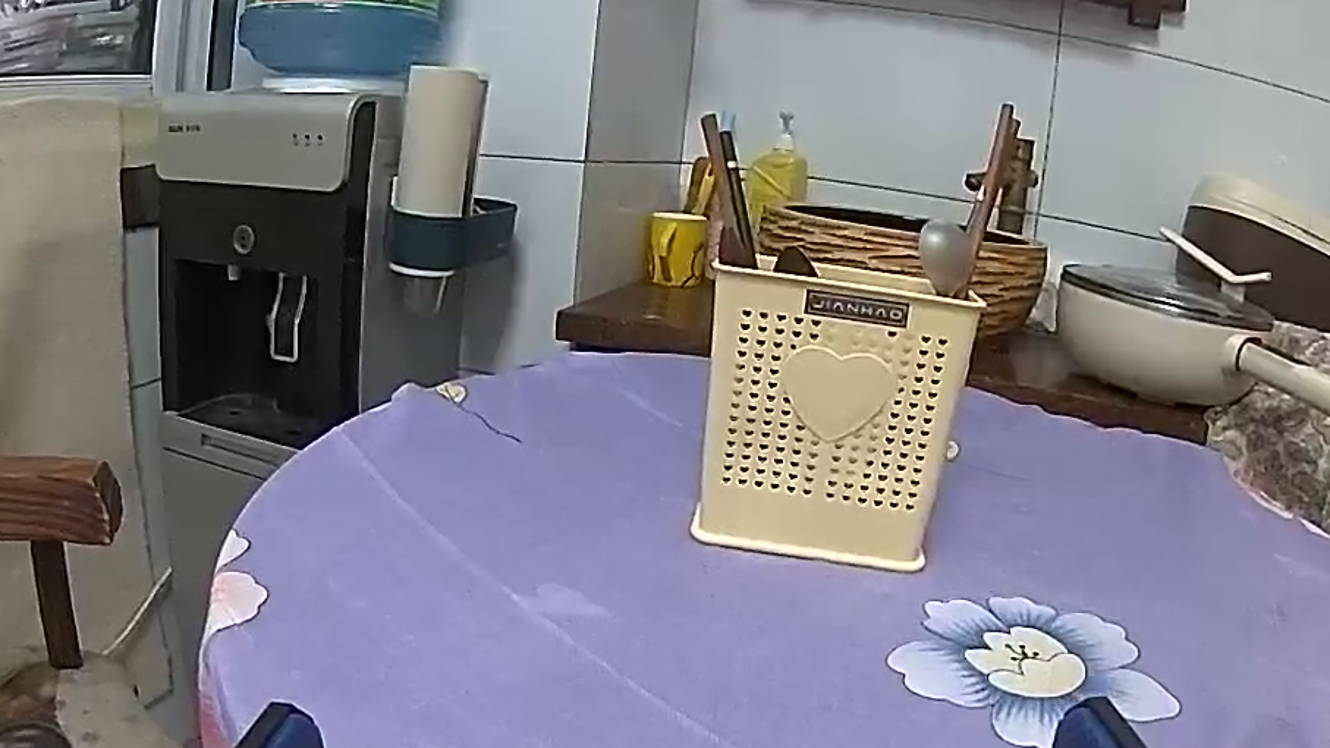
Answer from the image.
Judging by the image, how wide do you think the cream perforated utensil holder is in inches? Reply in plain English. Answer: About 5 inches across.
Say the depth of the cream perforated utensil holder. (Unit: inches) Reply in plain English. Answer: I'd estimate 18 inches.
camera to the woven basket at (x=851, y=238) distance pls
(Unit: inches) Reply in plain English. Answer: It's roughly 40 inches from the lens.
